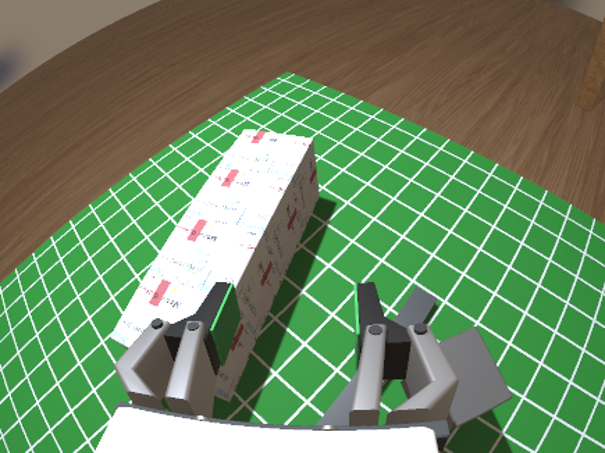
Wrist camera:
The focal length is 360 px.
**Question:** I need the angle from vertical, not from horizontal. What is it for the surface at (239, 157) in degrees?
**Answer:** 90 degrees

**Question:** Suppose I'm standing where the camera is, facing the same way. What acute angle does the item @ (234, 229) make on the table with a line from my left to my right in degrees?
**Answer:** 70 degrees

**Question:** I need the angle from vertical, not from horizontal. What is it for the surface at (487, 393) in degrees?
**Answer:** 90 degrees

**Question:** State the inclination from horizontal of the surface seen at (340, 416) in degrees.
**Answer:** 0 degrees

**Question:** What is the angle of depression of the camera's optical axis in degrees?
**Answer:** 52 degrees

